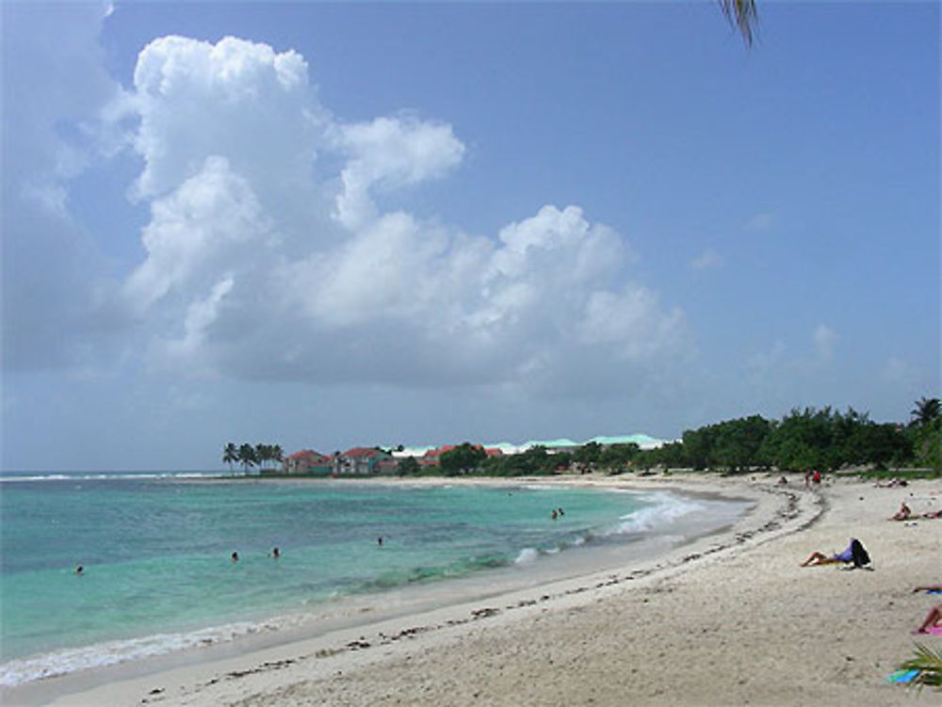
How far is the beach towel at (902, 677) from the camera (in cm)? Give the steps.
Edges: (888, 676), (918, 676)
Actual size ≈ 27.8 cm
Size in the image = 918 - 888 = 30 px
Focal length ≈ 720 px
Distance from the camera = focal length * actual size / size in the image = 720 * 27.8 / 30 = 667.2 cm
